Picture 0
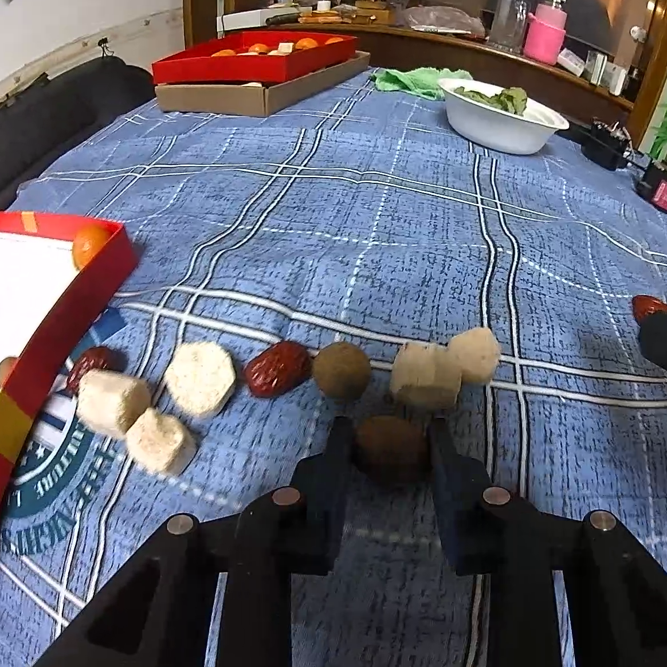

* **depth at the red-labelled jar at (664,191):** 302 mm
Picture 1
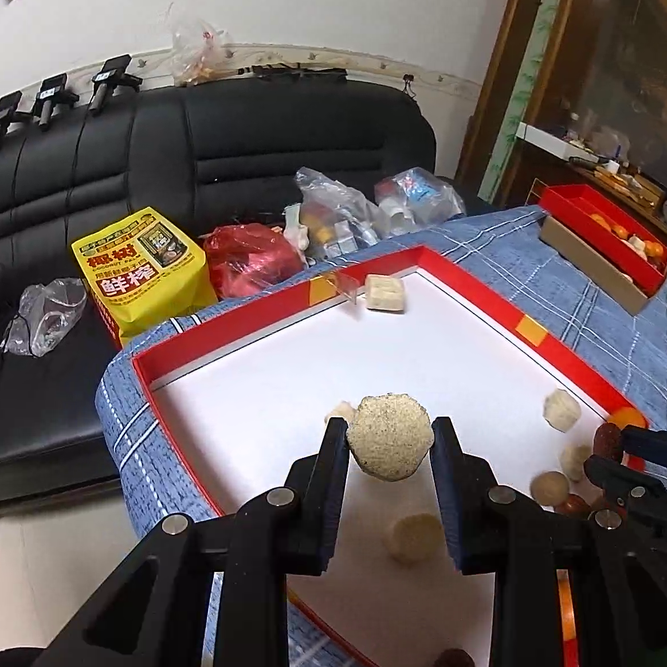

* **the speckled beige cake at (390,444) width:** 27 mm
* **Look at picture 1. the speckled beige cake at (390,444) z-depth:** 108 mm
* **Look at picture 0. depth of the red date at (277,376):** 126 mm
